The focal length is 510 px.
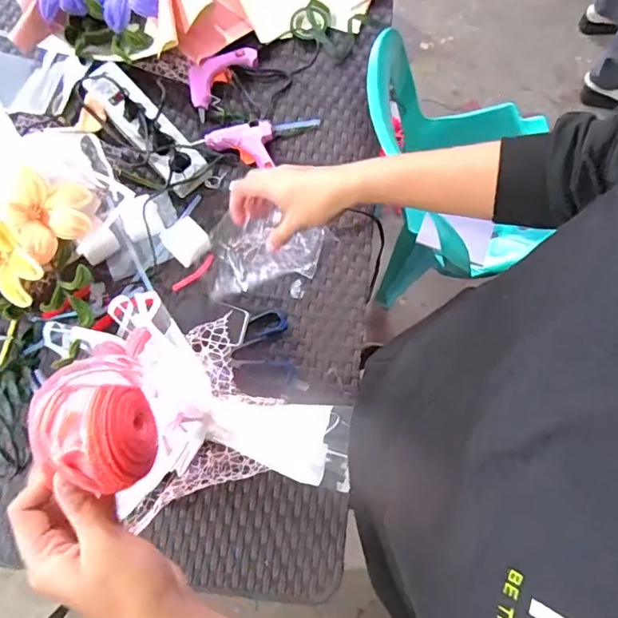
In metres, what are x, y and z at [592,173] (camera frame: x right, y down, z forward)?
(0.205, -0.098, 0.367)

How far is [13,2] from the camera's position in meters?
0.843

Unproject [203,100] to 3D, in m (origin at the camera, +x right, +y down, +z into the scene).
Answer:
(-0.162, -0.320, 0.779)

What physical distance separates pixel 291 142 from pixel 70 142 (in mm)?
314

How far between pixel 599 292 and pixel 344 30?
75.5 centimetres

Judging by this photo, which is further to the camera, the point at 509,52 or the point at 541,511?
the point at 509,52

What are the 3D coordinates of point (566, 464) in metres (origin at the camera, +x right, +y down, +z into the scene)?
(0.099, 0.060, 0.195)

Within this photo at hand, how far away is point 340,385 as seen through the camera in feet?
2.327

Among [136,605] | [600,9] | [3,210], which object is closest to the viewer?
[136,605]

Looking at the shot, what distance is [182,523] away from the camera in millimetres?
674

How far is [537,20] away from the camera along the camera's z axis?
5.508ft

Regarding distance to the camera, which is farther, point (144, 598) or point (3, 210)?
point (3, 210)

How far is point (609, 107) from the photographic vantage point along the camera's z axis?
158.9 centimetres

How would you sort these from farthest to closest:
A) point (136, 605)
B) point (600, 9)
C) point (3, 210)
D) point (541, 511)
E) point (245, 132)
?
point (600, 9)
point (245, 132)
point (3, 210)
point (136, 605)
point (541, 511)

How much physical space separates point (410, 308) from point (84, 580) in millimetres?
1238

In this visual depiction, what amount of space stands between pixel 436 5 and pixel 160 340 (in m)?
1.561

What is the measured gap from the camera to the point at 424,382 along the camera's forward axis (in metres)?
0.329

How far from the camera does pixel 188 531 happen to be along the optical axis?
2.194 ft

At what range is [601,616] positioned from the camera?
17.0 centimetres

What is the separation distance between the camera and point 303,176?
48.0cm

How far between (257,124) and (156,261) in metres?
0.261

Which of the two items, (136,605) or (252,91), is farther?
(252,91)

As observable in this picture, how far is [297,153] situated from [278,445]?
1.455 ft
